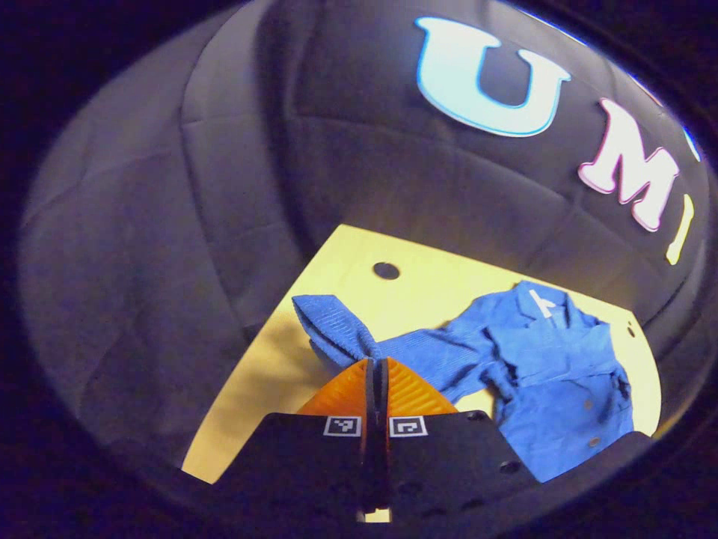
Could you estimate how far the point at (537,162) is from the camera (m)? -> 0.330 m
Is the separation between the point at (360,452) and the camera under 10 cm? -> Yes
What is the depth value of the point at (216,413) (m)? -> 0.209 m
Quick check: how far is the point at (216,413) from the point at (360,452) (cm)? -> 27.8 cm
